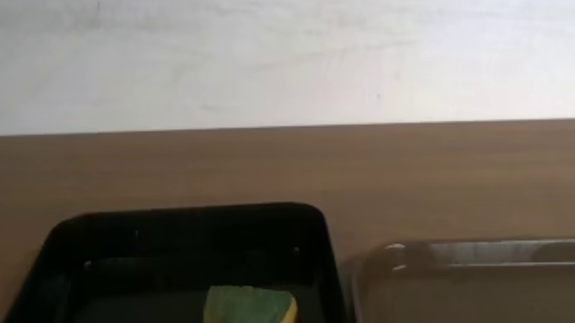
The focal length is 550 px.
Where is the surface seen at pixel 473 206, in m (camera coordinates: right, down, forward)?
(0.165, 0.040, 0.475)

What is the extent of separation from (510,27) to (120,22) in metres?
0.42

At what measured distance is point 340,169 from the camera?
543 millimetres

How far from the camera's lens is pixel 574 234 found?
431 millimetres

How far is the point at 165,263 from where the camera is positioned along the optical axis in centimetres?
40.3

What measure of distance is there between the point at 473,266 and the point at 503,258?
24 mm

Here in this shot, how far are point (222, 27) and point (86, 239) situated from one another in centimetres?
28.4

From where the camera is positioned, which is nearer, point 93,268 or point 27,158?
point 93,268

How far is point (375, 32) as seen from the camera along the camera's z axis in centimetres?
59.5

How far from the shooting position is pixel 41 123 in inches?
24.58

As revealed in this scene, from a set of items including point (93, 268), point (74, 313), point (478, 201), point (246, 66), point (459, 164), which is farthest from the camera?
point (246, 66)

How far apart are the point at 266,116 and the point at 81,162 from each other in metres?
0.20

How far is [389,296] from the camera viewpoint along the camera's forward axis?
14.45 inches

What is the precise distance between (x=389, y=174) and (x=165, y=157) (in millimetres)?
229

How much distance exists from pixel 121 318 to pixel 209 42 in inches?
13.02

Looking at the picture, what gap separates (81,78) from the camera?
0.60m

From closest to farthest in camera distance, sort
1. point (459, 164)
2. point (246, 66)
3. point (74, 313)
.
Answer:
point (74, 313)
point (459, 164)
point (246, 66)

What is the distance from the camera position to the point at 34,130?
0.63 m

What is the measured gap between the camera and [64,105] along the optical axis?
615 mm

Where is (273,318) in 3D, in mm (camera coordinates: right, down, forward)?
(-8, 90, 309)

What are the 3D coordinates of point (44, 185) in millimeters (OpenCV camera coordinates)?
(-227, 24, 521)

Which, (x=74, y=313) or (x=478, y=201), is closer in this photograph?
(x=74, y=313)

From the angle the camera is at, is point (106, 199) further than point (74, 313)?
Yes
